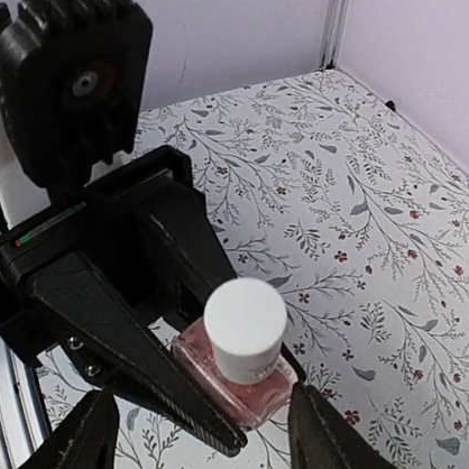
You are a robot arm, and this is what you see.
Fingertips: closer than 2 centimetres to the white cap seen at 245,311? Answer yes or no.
no
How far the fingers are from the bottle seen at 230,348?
approx 0.040 metres
